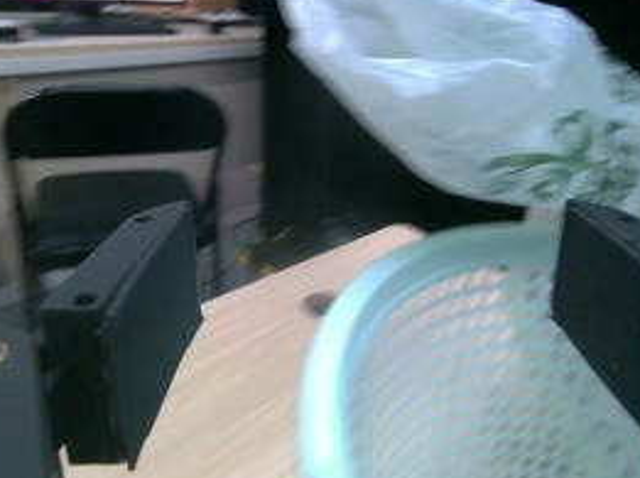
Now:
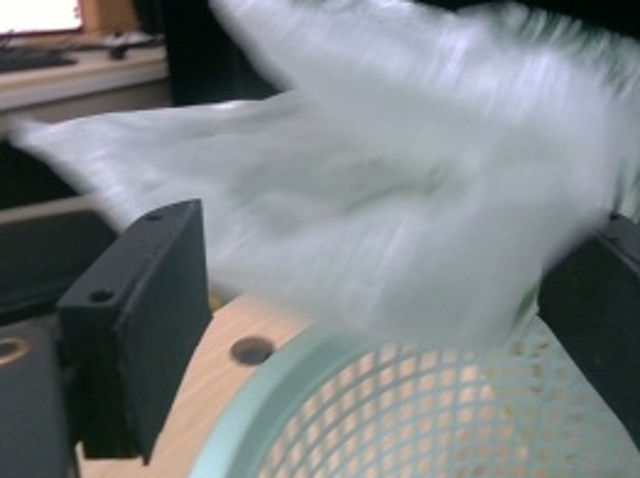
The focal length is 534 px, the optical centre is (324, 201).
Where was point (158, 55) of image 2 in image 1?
[253, 33]
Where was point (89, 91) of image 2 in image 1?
[187, 61]
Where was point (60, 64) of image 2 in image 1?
[163, 33]
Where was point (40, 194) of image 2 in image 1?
[138, 146]
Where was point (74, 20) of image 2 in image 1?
out of view
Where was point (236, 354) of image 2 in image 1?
[307, 305]
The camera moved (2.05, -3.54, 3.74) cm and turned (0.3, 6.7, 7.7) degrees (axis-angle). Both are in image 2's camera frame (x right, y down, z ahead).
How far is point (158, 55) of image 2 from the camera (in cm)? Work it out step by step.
In image 1: (253, 33)
Lens distortion: small
With the camera's turn undone = (253, 33) rotated by (-0.3, -6.7, -7.7) degrees = (166, 47)
Shift in x = 166 - 158 = 8 px, too small to triangulate
Estimated depth ≈ 183.8 cm
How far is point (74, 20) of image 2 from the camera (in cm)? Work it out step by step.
In image 1: out of view, so can't triangulate
Estimated depth ≈ 178.4 cm
